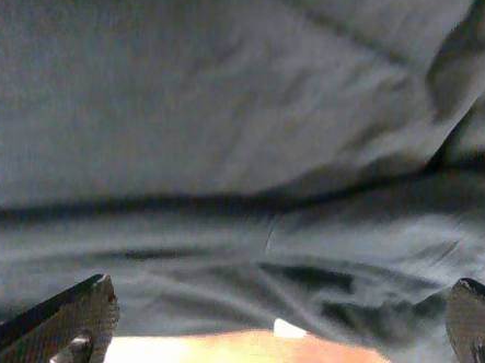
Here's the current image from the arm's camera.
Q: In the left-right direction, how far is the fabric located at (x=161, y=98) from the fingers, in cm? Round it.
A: About 8 cm to the left, I think.
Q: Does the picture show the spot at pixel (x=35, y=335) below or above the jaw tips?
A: In the picture, the spot at pixel (x=35, y=335) is below the jaw tips.
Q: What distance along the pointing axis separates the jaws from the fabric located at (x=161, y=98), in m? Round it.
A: 0.17 m ahead.
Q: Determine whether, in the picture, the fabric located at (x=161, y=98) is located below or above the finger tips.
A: In the picture, the fabric located at (x=161, y=98) is above the finger tips.
